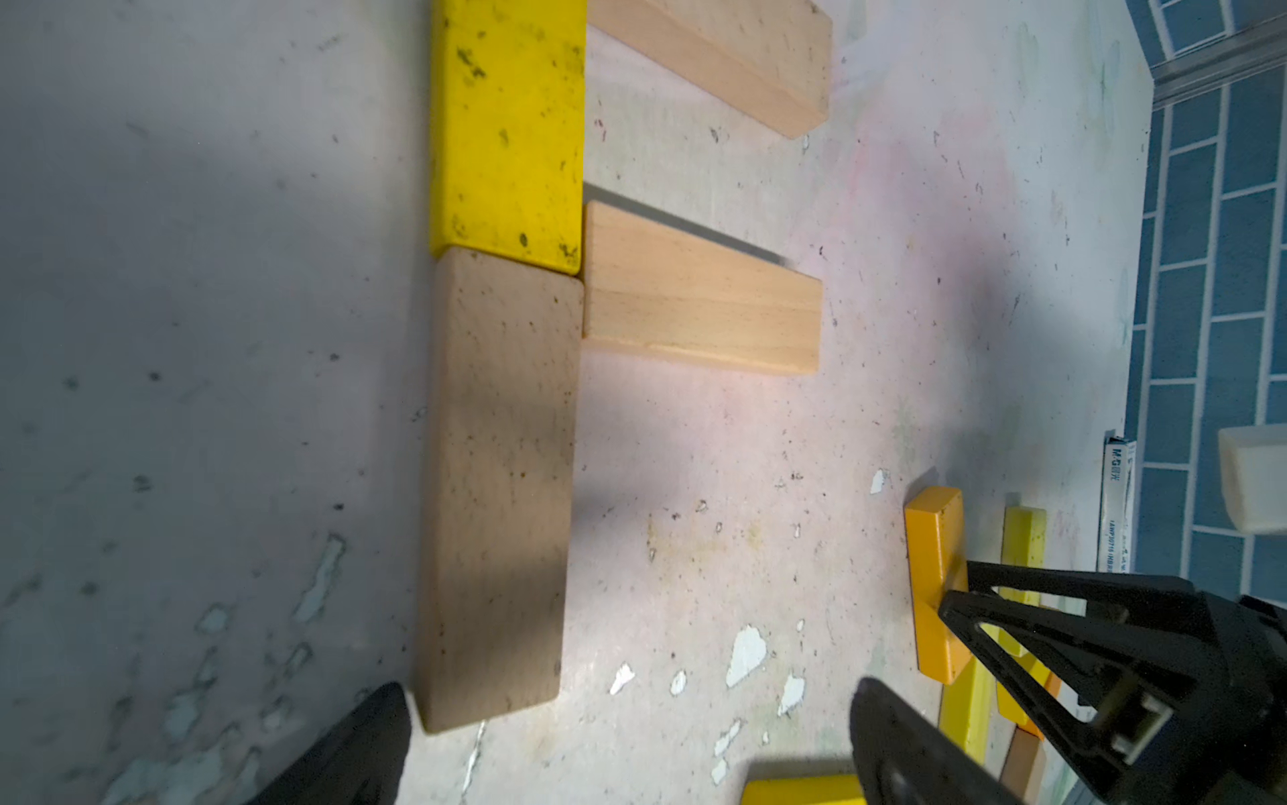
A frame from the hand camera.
grip width for the tan plank at column 507, row 308:
0.030m
more distant: the tan plank at column 507, row 308 or the yellow plank at column 967, row 697:
the yellow plank
